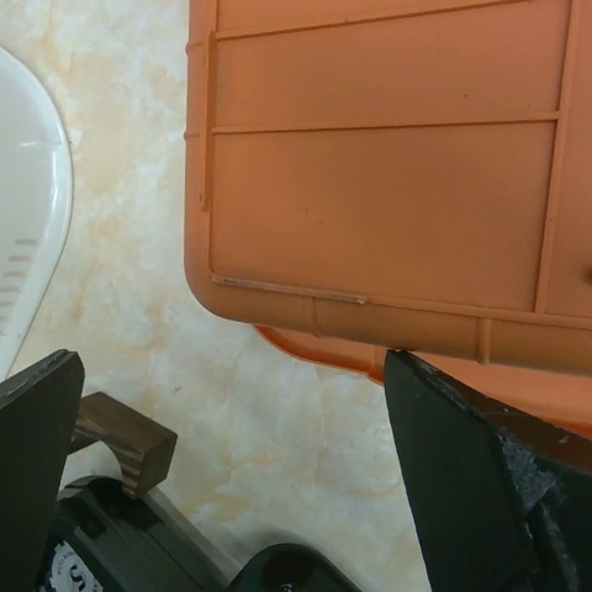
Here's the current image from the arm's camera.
<question>Tell me the sideways distance I'd have to cover to line up with the orange bin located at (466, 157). Report lengths in centimeters. No need to be exact. Tell me briefly.</question>
<answer>Should be 6 cm to the right.</answer>
<question>What's the distance from my viewpoint to the orange bin in centimeters? No need to be exact. Tell me briefly.</question>
<answer>13 cm.</answer>
